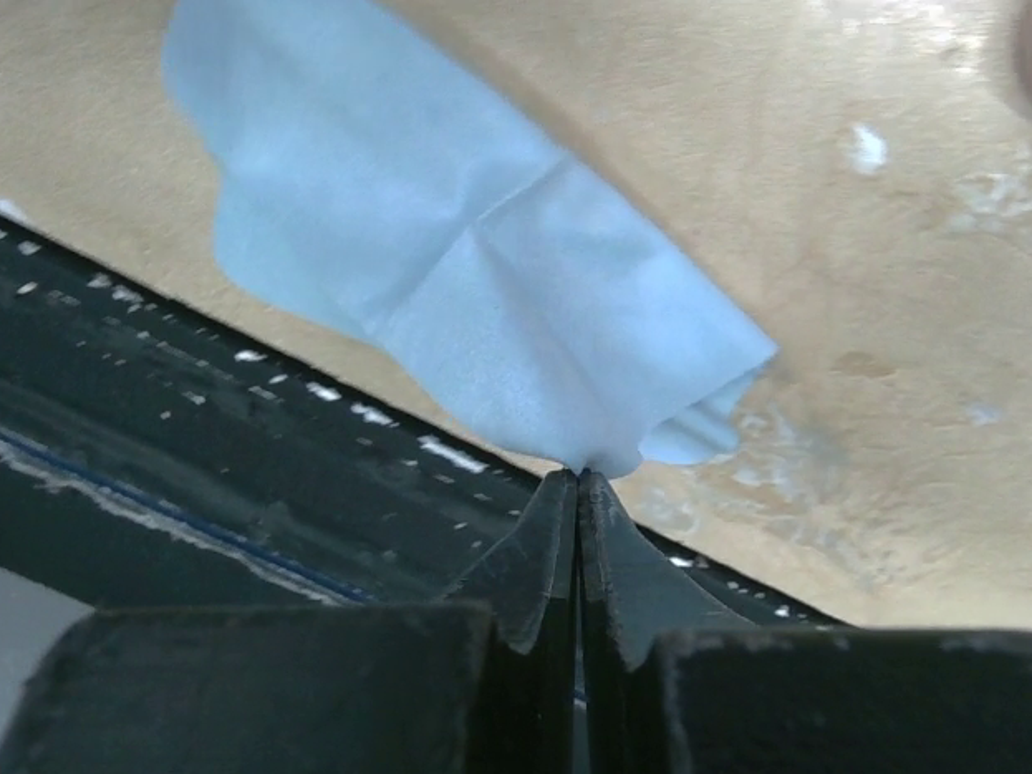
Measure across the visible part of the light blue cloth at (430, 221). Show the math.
Actual size: about 15.0 cm
Edge pixels: (164, 53), (730, 411)
Apparent size = sqrt((730 - 164)^2 + (411 - 53)^2) = 670 px
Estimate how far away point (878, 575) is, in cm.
19.7
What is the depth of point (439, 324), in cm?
14.5
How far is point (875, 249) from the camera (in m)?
0.158
